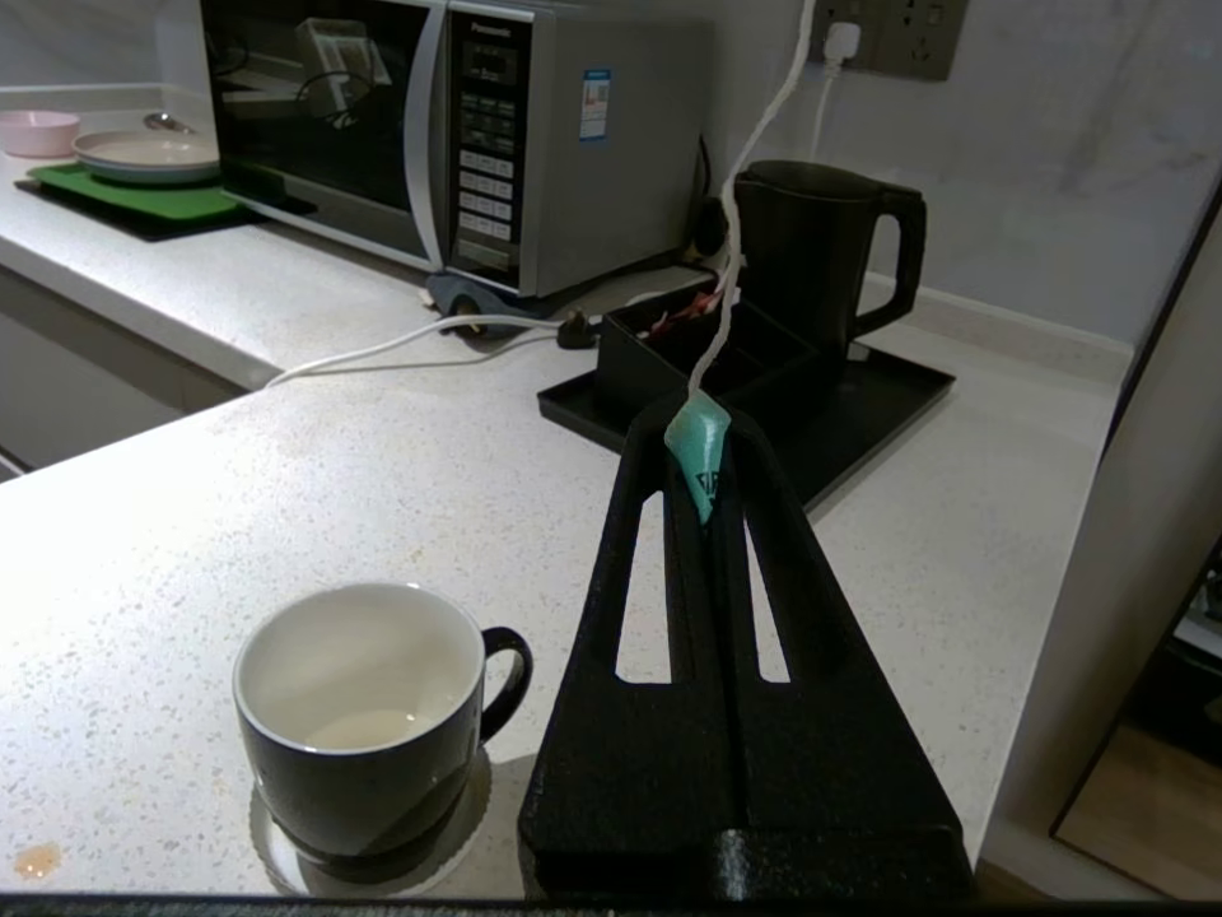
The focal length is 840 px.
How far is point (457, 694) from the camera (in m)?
0.343
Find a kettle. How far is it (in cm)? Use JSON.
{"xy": [810, 205], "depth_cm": 70.5}
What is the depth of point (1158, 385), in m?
0.886
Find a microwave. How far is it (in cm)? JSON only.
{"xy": [453, 131], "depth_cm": 79.7}
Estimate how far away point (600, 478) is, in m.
0.622
